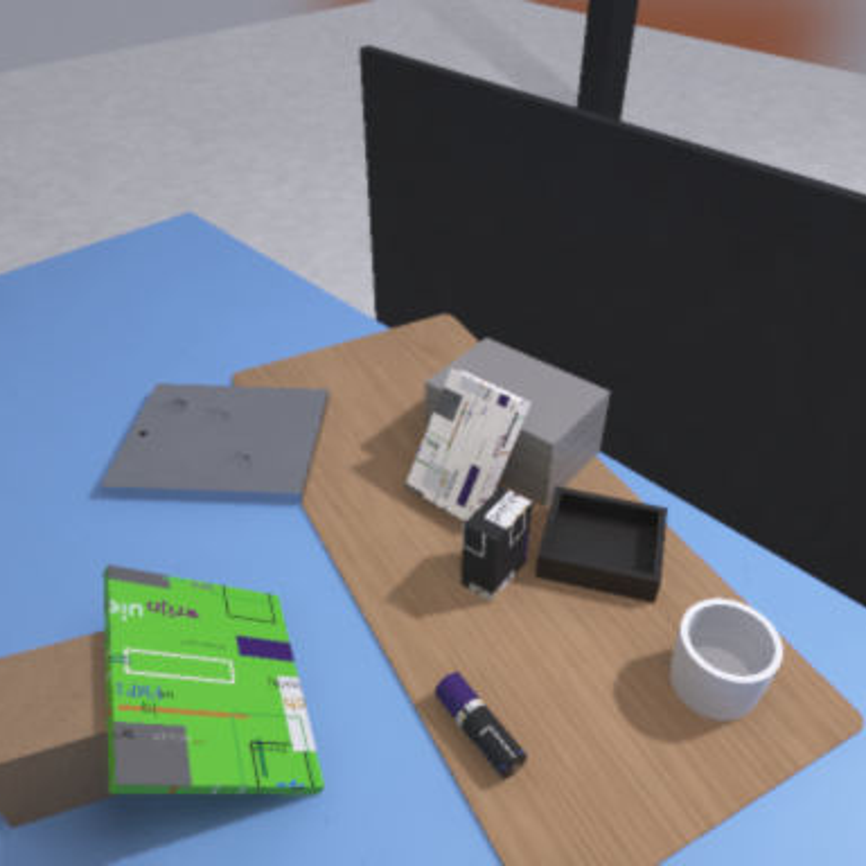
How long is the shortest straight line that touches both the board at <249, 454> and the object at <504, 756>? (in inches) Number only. 8.5
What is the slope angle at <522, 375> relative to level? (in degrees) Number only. 0
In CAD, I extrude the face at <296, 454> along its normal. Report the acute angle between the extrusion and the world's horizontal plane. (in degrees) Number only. 89
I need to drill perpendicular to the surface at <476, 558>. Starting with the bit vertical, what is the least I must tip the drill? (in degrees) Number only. 90
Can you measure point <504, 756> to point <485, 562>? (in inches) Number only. 5.3
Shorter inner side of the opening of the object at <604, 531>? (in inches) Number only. 2.6
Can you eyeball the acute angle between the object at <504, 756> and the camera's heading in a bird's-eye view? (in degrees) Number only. 35
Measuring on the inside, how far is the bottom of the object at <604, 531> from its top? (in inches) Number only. 0.7
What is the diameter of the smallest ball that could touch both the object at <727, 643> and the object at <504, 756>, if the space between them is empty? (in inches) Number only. 4.5
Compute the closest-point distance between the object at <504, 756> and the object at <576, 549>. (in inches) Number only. 4.3
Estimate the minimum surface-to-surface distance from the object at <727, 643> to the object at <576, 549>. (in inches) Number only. 1.5
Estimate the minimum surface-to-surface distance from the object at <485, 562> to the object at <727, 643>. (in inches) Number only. 5.0
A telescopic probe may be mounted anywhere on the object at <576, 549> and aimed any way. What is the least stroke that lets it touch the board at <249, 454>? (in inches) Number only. 8.0
